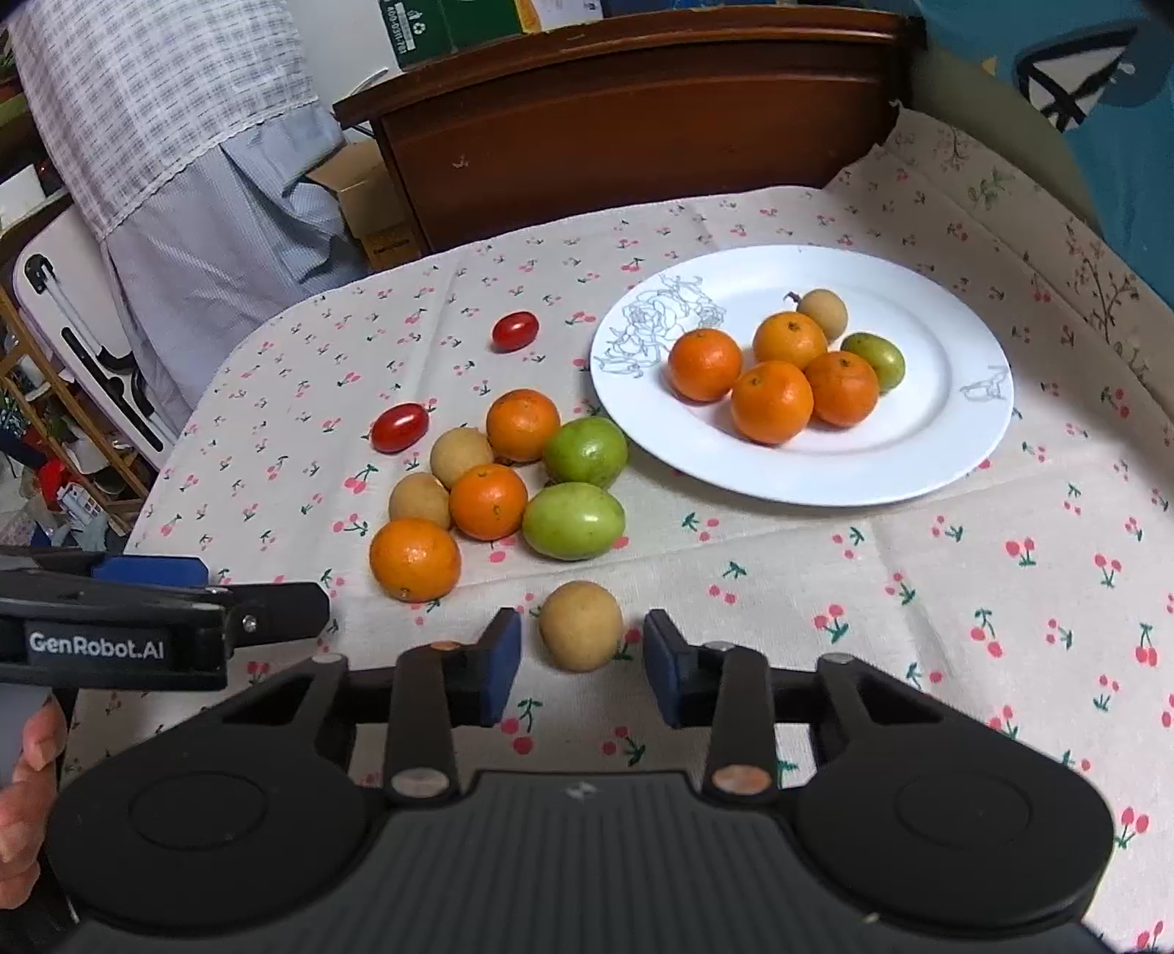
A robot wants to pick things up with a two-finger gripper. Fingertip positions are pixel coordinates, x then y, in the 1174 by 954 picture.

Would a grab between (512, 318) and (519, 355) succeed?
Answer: Yes

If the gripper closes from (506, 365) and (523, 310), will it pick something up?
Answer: Yes

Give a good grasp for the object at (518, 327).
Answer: [[460, 354], [576, 314]]

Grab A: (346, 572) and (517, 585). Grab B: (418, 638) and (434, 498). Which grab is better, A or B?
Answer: A

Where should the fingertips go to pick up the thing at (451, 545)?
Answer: [[351, 598], [507, 551]]

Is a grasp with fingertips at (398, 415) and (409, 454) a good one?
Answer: Yes

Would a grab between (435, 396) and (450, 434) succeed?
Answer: No

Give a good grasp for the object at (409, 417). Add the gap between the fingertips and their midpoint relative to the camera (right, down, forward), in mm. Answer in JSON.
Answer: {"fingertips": [[349, 456], [459, 407]], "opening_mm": 63, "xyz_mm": [-89, -31, 265]}

